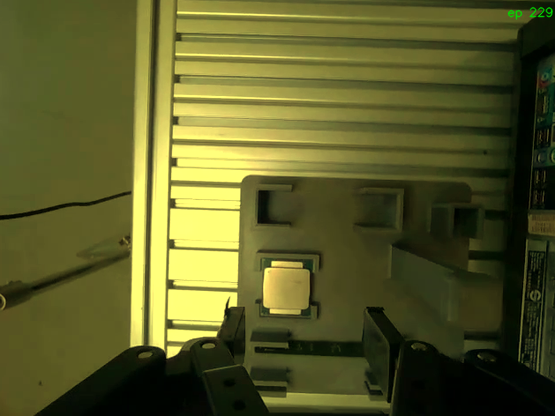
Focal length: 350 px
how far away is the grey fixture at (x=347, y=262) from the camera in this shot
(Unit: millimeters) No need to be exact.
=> About 328 millimetres
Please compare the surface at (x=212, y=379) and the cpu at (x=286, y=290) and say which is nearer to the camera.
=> The surface at (x=212, y=379)
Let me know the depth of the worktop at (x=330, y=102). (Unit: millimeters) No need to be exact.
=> About 333 millimetres
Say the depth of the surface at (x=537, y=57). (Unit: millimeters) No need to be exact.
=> About 301 millimetres
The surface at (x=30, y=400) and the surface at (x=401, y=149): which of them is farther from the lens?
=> The surface at (x=30, y=400)
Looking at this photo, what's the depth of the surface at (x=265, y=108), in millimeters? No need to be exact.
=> About 333 millimetres
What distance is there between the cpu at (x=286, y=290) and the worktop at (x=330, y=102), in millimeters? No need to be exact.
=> About 181 millimetres
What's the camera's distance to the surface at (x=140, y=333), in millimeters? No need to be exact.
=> About 337 millimetres
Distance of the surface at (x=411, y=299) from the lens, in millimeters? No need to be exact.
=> About 329 millimetres
